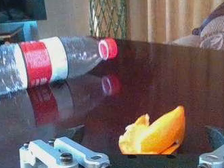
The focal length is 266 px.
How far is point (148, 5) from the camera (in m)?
2.537
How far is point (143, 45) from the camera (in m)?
0.583
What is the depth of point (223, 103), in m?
0.288
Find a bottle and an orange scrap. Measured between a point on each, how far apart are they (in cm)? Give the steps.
Bottle: pixel (34, 63), depth ≈ 33.8 cm
Orange scrap: pixel (155, 134), depth ≈ 19.4 cm
Difference in the image plane ≈ 15.2 cm
Depth difference = 33.8 - 19.4 = 14.4 cm
Straight-line distance = sqrt(difference in the image plane^2 + depth difference^2) = sqrt(15.2^2 + 14.4^2) = 20.9 cm
